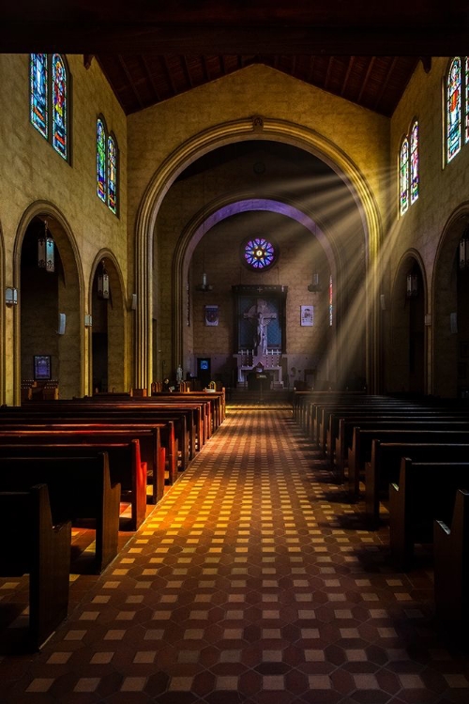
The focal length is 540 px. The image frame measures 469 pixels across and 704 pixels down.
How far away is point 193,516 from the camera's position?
5.05 meters

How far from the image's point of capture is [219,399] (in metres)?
12.9

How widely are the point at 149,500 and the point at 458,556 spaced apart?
3.55m

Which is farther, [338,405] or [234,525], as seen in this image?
[338,405]

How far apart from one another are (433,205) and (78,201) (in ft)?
26.9

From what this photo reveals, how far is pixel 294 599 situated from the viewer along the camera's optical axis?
3273mm

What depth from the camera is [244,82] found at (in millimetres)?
16672

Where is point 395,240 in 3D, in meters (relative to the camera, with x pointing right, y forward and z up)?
(4.74, 15.92, 3.28)

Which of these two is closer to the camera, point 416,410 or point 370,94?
point 416,410

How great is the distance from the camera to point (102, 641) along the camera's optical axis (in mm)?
2777

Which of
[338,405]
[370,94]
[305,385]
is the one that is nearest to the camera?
[338,405]

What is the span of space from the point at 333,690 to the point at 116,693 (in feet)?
3.10

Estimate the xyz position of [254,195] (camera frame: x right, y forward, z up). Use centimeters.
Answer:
(84, 2241, 648)

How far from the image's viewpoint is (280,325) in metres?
26.0

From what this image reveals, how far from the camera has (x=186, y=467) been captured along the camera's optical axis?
738 cm

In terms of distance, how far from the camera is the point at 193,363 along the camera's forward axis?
84.4 feet

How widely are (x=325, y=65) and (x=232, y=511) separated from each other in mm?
13949

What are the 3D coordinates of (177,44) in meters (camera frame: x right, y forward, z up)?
(-0.54, 5.18, 2.94)

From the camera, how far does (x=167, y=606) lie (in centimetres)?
319

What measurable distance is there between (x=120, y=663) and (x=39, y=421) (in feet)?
14.0

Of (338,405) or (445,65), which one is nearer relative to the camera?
(338,405)

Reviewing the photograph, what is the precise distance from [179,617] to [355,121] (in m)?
16.5

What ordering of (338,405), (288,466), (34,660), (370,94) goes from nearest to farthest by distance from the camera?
(34,660)
(288,466)
(338,405)
(370,94)
